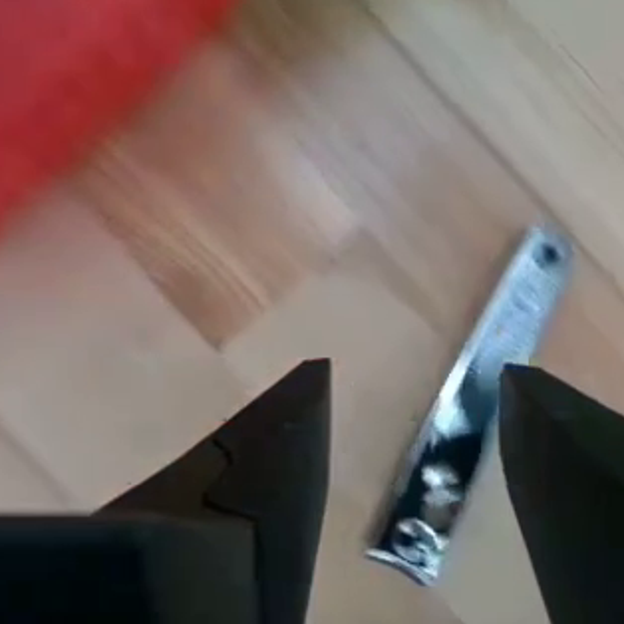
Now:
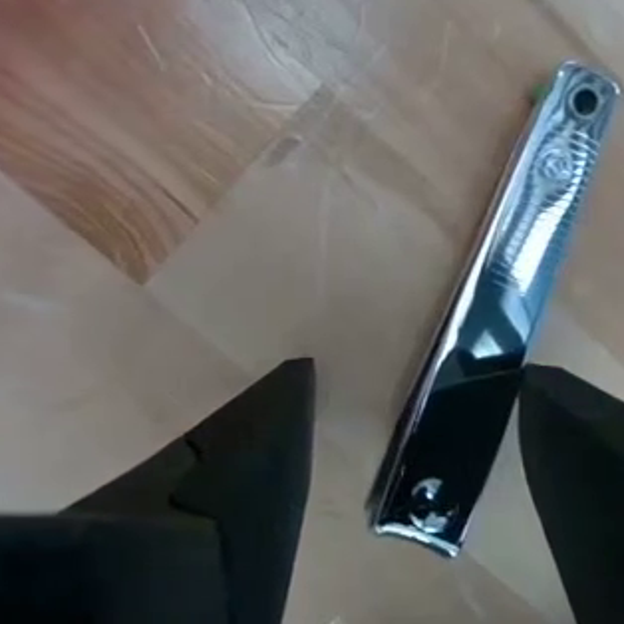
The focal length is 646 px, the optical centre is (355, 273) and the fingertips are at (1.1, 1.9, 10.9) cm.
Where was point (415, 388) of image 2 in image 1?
[409, 450]
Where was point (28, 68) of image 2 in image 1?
[167, 197]
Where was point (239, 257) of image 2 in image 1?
[289, 339]
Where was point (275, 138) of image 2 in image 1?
[325, 257]
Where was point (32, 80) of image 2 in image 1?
[168, 206]
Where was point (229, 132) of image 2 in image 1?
[293, 250]
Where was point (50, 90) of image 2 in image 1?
[178, 213]
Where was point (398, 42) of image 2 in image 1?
[419, 201]
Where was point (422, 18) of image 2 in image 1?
[438, 187]
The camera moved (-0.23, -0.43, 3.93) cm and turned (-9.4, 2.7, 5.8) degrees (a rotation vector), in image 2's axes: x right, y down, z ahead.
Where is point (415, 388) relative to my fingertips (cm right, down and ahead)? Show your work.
Same point in image 1: (409, 450)
Lens distortion: small
Corrected for the turn = (409, 450) rotated by (9.4, -2.7, -5.8) degrees = (389, 335)
Parallax in y = 335 − 388 = -53 px
Pixels from centre = 335 − 273 = 62 px
Depth = (focal length × move down − pixels from centre × move ahead) / parallax = (646 × (-0.43) − 62 × 3.93) / (-53) = (-277.78 − 243.66) / (-53) = -521.44 / (-53) = 9.8 cm
Right of the camera = (x − centre x) × depth / focal length = (415 − 355) × 9.8 / 646 = 0.9 cm
Down from the camera = (y − centre y) × depth / focal length = (388 − 273) × 9.8 / 646 = 1.7 cm
Offset = (right, down, depth) − fingertips = (0.9, 1.7, 9.8) − (1.1, 1.9, 10.9) = (-0.2, -0.2, -1.1) cm
Is that point where the fingertips would close? yes
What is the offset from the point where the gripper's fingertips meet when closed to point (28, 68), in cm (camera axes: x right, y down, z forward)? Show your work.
Same point in image 1: (167, 197)
Lens distortion: small
Corrected for the turn = (167, 197) rotated by (9.4, -2.7, -5.8) degrees = (114, 107)
Parallax in x = 114 − 28 = 86 px
Pixels from centre = 114 − 355 = -241 px
Depth = (focal length × move right − pixels from centre × move ahead) / parallax = (646 × (-0.23) − (-241) × 3.93) / 86 = (-148.58 − (-947.13)) / 86 = 798.55 / 86 = 9.3 cm
Right of the camera = (x − centre x) × depth / focal length = (28 − 355) × 9.3 / 646 = -4.7 cm
Down from the camera = (y − centre y) × depth / focal length = (68 − 273) × 9.3 / 646 = -3.0 cm
Offset = (right, down, depth) − fingertips = (-4.7, -3.0, 9.3) − (1.1, 1.9, 10.9) = (-5.8, -4.9, -1.6) cm
Is that point where the fingertips would close? no
